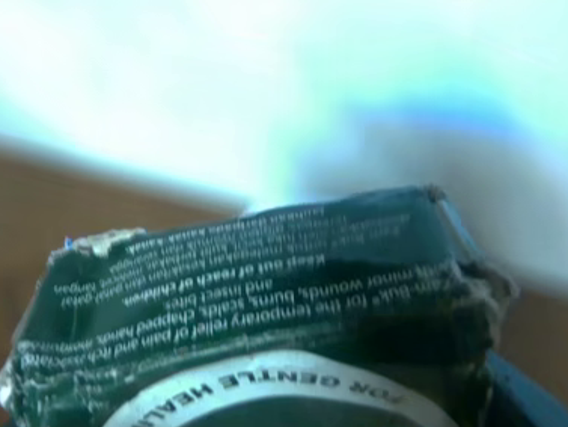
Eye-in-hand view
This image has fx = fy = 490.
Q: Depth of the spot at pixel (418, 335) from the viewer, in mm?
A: 58 mm
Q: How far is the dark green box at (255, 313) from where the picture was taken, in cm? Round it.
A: 6 cm
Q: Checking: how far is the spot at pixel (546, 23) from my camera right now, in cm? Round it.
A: 18 cm
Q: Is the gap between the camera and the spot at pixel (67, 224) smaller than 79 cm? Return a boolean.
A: True
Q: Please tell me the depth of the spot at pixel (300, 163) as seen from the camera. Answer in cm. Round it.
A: 28 cm
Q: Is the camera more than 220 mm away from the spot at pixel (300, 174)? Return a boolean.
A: True
